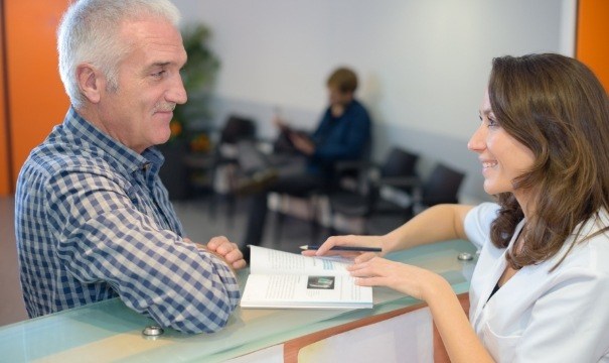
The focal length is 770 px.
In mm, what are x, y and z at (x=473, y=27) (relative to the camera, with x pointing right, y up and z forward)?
(1130, 1026, 5164)

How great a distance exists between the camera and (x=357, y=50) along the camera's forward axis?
6168 mm

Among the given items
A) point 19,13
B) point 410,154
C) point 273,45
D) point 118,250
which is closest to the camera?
point 118,250

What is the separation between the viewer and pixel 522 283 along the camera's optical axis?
1.66 metres

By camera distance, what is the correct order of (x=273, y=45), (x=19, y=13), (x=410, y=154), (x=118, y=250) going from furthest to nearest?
1. (x=273, y=45)
2. (x=410, y=154)
3. (x=19, y=13)
4. (x=118, y=250)

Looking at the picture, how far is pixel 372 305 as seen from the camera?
1666 millimetres

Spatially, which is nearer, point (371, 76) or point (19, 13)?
point (19, 13)

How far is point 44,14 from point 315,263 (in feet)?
8.78

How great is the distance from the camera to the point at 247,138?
7.31 meters

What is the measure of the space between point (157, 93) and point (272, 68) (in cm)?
537

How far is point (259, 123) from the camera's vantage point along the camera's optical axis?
7.47m

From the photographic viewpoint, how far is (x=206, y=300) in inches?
58.8

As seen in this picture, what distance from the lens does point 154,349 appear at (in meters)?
1.47

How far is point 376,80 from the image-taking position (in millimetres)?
6062

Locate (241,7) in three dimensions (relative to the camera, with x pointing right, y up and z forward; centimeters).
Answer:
(-60, 163, 726)

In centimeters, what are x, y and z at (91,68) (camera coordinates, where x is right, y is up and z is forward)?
(-49, 26, 178)

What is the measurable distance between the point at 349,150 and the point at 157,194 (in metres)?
3.97

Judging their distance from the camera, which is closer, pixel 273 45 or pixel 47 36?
pixel 47 36

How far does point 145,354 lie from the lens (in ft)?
4.75

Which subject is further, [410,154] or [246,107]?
[246,107]

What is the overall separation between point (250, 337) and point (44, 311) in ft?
1.85

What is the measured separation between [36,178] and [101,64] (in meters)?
0.31

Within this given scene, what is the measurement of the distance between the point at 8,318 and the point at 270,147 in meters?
3.52
